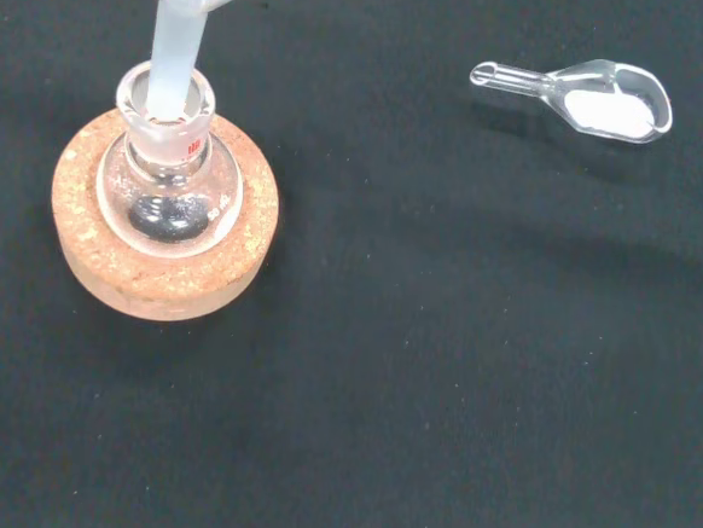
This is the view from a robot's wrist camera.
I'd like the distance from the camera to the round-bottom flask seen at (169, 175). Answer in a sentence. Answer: The camera sees the round-bottom flask seen at (169, 175) at a depth of 23.8 centimetres.
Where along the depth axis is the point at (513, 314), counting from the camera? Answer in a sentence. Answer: The point at (513, 314) appears at a camera distance of 32.3 centimetres.
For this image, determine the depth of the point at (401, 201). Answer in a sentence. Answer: Seen from the camera, the point at (401, 201) lies at a depth of 32.8 centimetres.
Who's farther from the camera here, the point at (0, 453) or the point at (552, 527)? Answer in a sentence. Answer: Of the pair the point at (0, 453) and the point at (552, 527), the one farther out is the point at (552, 527).
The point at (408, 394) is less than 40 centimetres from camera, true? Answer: Yes
